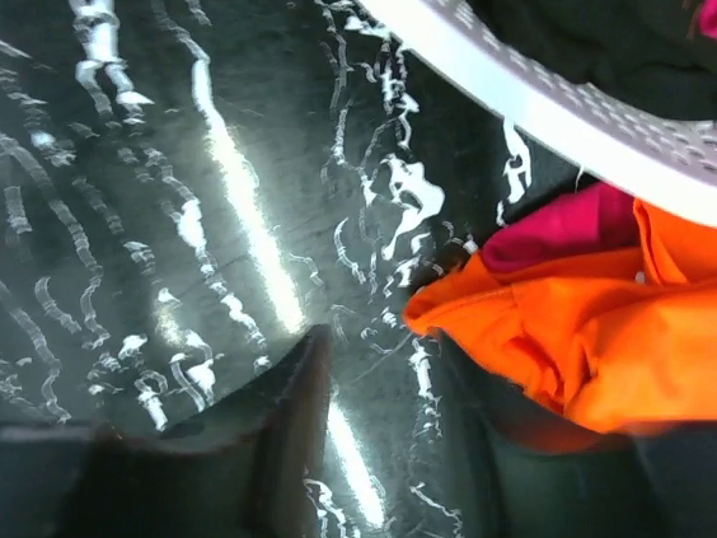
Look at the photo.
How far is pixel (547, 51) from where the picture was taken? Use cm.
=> Approx. 17.7 centimeters.
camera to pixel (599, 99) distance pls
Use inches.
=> Approx. 7.4 inches.
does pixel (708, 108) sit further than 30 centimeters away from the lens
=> Nope.
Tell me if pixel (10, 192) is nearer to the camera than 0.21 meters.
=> Nope.
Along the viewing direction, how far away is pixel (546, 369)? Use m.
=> Approx. 0.258 meters.
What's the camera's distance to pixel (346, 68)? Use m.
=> Approx. 0.234 meters.
